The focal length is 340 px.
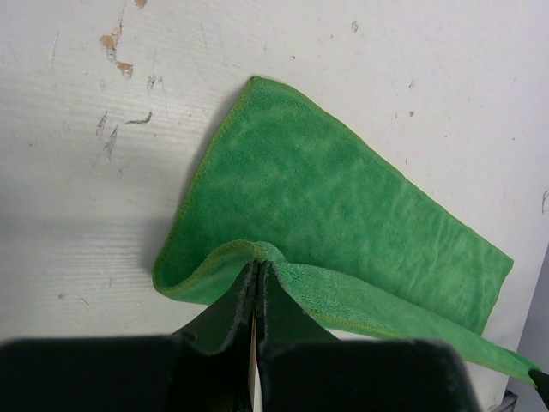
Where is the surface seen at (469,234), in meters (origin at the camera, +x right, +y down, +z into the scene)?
(0.259, 0.035, 0.453)

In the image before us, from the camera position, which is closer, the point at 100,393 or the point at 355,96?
the point at 100,393

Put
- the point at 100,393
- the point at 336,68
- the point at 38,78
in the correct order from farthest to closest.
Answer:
the point at 336,68, the point at 38,78, the point at 100,393

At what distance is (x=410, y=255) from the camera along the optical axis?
1.248ft

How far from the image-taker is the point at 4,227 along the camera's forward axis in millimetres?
167

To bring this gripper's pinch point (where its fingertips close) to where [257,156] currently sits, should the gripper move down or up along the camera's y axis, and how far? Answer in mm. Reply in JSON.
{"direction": "up", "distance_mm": 62}

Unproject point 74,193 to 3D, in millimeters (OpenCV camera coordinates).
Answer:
(-112, -8, 181)

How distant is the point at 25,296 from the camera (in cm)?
17.8

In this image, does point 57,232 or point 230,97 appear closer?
point 57,232

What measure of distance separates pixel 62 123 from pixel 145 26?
0.228 ft

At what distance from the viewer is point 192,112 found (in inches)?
8.20

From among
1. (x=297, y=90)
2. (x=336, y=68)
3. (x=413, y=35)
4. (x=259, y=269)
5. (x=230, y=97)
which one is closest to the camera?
(x=259, y=269)

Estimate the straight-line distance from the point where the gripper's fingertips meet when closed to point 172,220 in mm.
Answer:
92

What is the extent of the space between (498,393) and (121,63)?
87.0 cm

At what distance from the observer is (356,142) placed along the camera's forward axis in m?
0.292

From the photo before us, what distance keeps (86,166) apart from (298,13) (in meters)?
0.175

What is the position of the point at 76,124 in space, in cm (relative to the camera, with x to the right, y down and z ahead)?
(-10.7, -4.5, 17.5)

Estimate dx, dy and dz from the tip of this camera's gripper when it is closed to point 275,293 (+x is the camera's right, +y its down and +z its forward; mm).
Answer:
(7, 1, -47)

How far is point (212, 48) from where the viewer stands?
0.206m

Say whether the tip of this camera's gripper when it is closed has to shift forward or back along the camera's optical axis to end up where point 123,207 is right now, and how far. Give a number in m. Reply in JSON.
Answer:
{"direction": "forward", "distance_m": 0.048}

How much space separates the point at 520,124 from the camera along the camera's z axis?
18.71 inches

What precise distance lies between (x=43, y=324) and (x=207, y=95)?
16.3cm

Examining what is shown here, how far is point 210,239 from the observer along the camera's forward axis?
23.1 cm

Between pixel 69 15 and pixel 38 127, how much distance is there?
57mm

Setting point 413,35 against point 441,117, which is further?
point 441,117

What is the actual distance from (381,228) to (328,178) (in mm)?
94

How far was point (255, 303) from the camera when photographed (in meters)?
0.097
